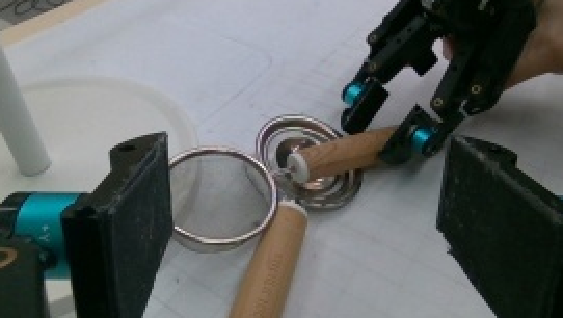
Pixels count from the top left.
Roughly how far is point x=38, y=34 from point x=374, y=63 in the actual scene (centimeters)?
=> 33.5 centimeters
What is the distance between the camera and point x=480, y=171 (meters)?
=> 0.089 meters
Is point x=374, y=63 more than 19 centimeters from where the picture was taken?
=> yes
